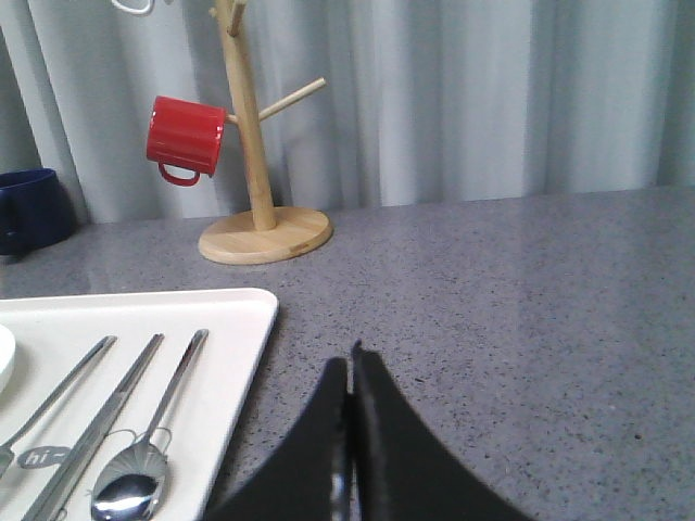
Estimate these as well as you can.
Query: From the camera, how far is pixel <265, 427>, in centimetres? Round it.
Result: 33
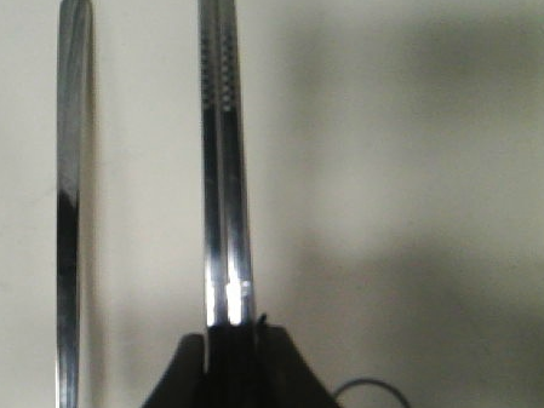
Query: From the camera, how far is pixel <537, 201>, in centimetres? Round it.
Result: 16
